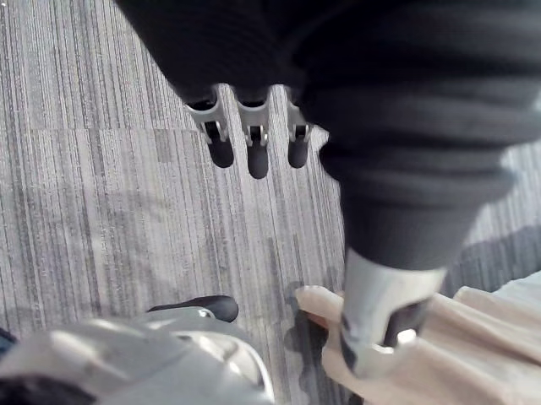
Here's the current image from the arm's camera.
what's the real distance pixel (139, 241) to pixel (439, 26)
Answer: In the real scene, pixel (139, 241) and pixel (439, 26) are separated by 0.591 m, point to point.
What depth does the camera see pixel (132, 271) at?
Answer: Pixel (132, 271) is at a depth of 0.524 m.
Distance from pixel (236, 51) to pixel (47, 94)?
Answer: Going straight from pixel (47, 94) to pixel (236, 51) covers 0.630 m.
Using depth, how far is pixel (13, 271) from pixel (132, 271)?
Answer: Between pixel (13, 271) and pixel (132, 271), the distance is 0.189 m.
From the camera's point of view, which is nearer: pixel (439, 26) or pixel (139, 241)?
Answer: Between pixel (439, 26) and pixel (139, 241), the one closer to the camera is pixel (439, 26).
Give me the depth of pixel (280, 371).
Answer: The z-distance from the camera to pixel (280, 371) is 0.630 m.
